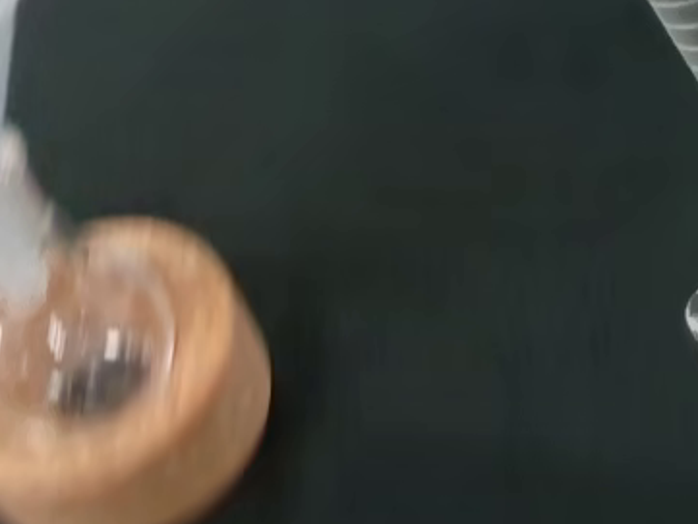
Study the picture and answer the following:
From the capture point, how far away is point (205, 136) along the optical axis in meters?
0.357

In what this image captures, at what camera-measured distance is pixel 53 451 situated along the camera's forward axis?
0.844 feet

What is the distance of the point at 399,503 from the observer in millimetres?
266

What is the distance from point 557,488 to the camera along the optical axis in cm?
26.0

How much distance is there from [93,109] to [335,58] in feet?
0.266

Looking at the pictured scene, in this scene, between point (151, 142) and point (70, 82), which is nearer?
point (151, 142)

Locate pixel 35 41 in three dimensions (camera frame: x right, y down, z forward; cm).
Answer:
(-11.1, -7.9, 41.1)

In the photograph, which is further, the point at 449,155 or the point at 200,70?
the point at 200,70

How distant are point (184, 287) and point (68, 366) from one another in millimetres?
32

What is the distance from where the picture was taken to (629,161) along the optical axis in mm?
311

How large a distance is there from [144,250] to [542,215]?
0.102 m

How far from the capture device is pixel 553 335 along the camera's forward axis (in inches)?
11.19

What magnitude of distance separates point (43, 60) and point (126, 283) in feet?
0.530

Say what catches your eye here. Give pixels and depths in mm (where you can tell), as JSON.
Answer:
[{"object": "small round-bottom flask", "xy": [66, 347], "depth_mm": 263}, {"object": "cork ring", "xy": [107, 441]}, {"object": "black cloth", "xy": [397, 140], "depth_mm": 336}]

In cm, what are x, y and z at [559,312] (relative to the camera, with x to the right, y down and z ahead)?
(5.0, 1.2, 28.8)

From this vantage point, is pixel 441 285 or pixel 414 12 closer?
pixel 441 285

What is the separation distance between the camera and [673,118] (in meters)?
0.317

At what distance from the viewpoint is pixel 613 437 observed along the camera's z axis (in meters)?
0.265
